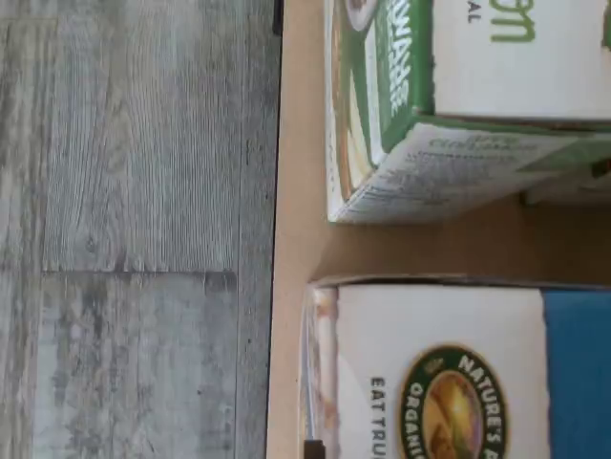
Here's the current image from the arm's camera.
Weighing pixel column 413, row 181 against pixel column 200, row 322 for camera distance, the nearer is pixel column 413, row 181.
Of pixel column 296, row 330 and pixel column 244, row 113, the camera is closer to pixel column 296, row 330.
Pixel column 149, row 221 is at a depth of 39.9 cm.
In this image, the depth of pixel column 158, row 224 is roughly 39.9 cm.
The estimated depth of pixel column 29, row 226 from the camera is 39.6 cm.
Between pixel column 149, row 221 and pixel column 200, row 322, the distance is 7.9 cm.
